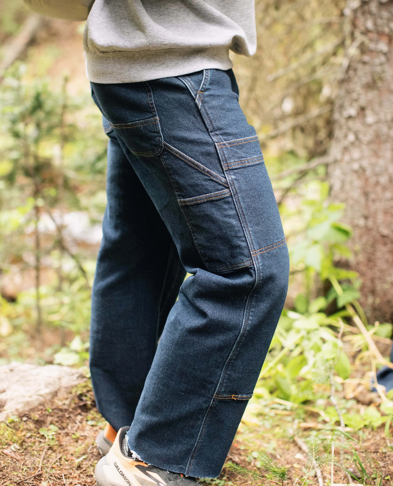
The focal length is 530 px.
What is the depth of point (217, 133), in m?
1.150
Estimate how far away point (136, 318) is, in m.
1.447
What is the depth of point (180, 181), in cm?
115.0
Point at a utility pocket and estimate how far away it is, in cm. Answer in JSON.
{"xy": [216, 231], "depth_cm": 115.1}
